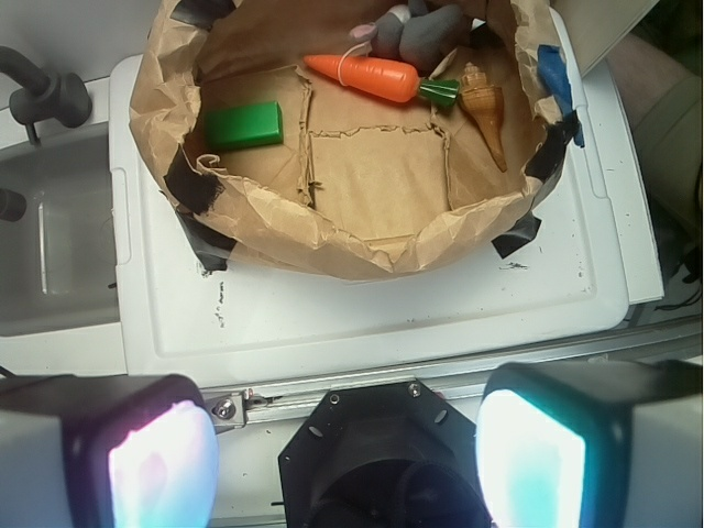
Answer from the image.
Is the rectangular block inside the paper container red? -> No, the block is not red.
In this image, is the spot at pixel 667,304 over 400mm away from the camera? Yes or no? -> No
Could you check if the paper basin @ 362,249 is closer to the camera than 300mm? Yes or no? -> Yes
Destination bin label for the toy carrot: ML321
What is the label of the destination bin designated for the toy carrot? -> The destination bin label is ML321.
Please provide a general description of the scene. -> A crumpled brown paper container, secured with black tape, holds a green block, an orange toy carrot, a brown spiral shell-like object and a grey plush-like item. It rests on a white surface beside a grey sink with a dark faucet. Parts of a gripper with brightly glowing lights are visible along the bottom edge.
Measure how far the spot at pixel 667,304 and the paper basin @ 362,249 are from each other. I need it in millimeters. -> Around 294mm, point to point.
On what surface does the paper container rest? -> A white plastic surface
